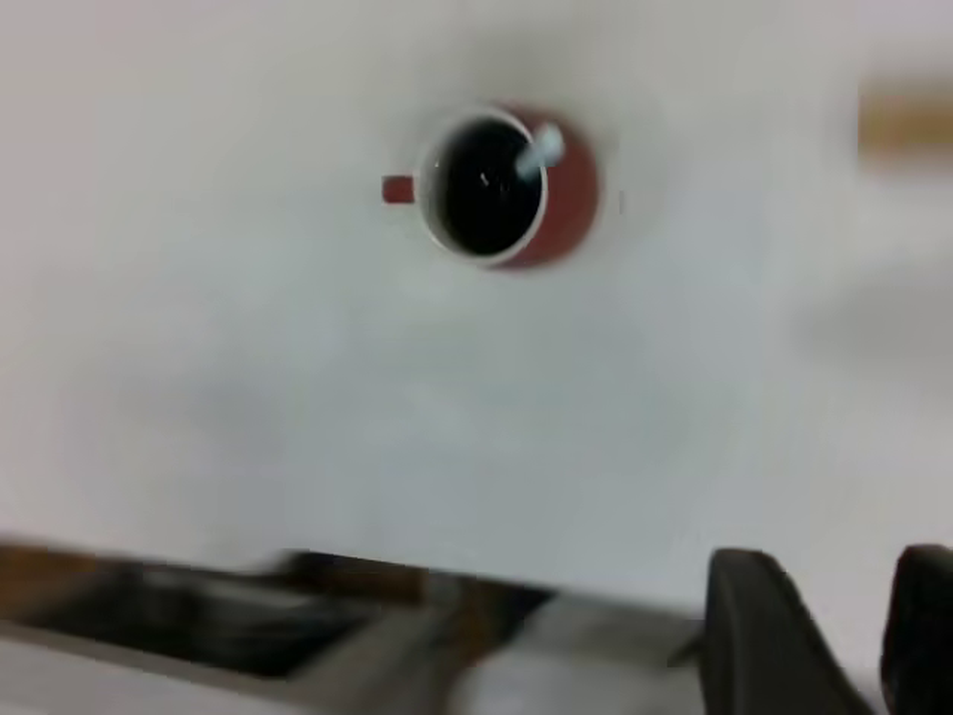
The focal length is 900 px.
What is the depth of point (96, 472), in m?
0.766
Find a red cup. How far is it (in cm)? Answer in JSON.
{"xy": [568, 207], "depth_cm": 51.2}
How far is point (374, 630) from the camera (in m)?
0.656
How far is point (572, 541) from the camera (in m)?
0.592
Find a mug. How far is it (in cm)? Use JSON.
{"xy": [495, 219], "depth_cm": 52.0}
